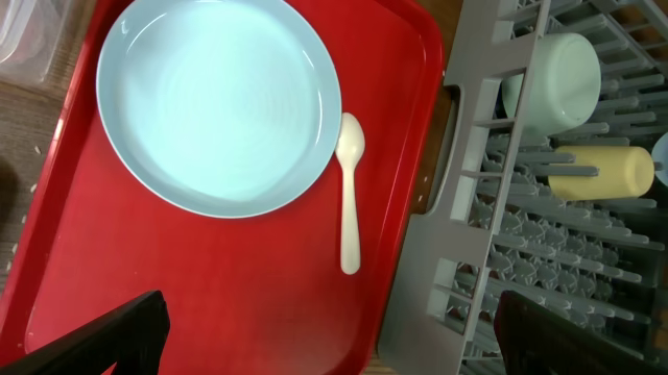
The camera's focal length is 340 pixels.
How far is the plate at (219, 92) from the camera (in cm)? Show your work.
Physical span ≈ 18.4 cm
Edges: (99, 108), (340, 108)
Apparent span = 340 - 99 = 241 px
Depth = focal length × physical span / apparent span = 340 × 18.4 / 241 = 26.0 cm
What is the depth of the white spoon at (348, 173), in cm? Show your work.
Physical span ≈ 15.4 cm
Edges: (344, 272), (351, 115)
Apparent span = √((351 - 344)² + (272 - 115)²) = 157 px
Depth = focal length × physical span / apparent span = 340 × 15.4 / 157 = 33.4 cm
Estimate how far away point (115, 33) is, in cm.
22.9
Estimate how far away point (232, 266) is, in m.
0.291
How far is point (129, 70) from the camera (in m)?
0.246
